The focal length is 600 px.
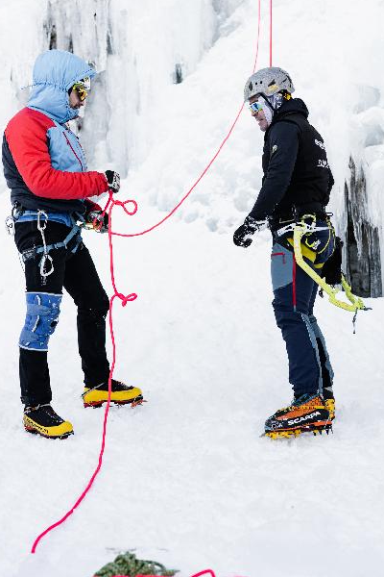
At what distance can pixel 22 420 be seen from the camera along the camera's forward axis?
3.68 metres

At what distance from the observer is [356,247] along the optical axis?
237 inches

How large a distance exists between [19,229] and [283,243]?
1545 millimetres

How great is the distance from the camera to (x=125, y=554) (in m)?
2.03

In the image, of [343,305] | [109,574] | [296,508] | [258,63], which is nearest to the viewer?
[109,574]

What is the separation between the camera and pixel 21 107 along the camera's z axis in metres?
8.44

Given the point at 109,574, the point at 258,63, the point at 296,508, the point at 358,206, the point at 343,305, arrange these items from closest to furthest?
the point at 109,574, the point at 296,508, the point at 343,305, the point at 358,206, the point at 258,63

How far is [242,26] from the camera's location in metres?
7.88

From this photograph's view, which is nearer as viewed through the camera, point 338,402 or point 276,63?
point 338,402

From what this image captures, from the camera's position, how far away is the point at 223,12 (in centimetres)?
810

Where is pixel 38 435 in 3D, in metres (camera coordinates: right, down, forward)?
(-0.87, 0.84, 3.43)

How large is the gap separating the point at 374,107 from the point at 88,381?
425 centimetres

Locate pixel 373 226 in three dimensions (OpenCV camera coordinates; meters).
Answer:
(1.81, -0.61, 5.94)

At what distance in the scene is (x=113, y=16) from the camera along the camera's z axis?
26.0 feet

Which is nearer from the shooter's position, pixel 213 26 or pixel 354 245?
pixel 354 245

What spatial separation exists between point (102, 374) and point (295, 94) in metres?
4.16

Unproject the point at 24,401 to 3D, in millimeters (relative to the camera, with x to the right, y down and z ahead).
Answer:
(-973, 655, 3485)

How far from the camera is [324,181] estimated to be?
346 cm

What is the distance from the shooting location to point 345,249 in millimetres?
6064

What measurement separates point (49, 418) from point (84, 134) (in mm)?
5582

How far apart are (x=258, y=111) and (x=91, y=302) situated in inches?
61.7

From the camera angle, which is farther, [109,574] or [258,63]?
[258,63]

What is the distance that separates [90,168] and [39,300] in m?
4.90
